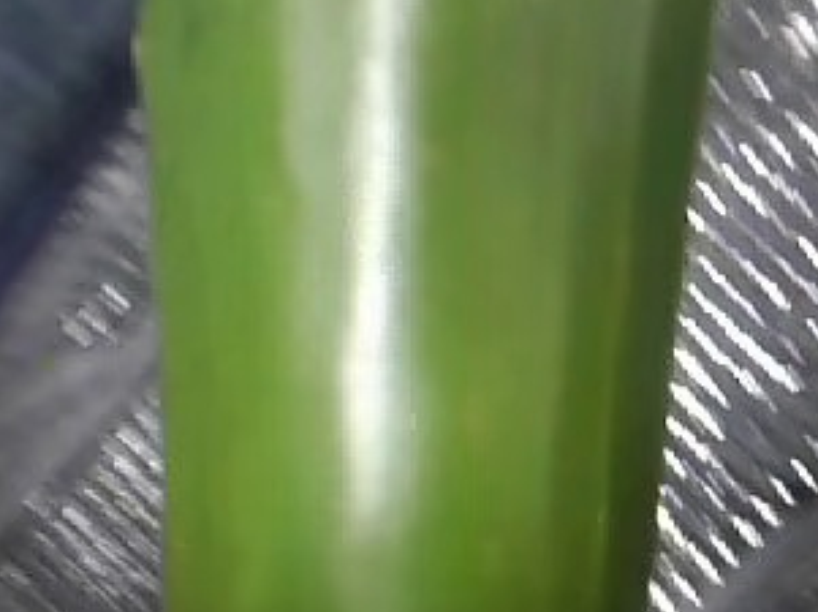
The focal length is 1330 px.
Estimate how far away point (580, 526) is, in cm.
8.9
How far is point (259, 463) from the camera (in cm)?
8.7
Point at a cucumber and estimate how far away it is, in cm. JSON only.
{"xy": [403, 393], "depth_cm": 8.3}
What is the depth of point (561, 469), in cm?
8.7
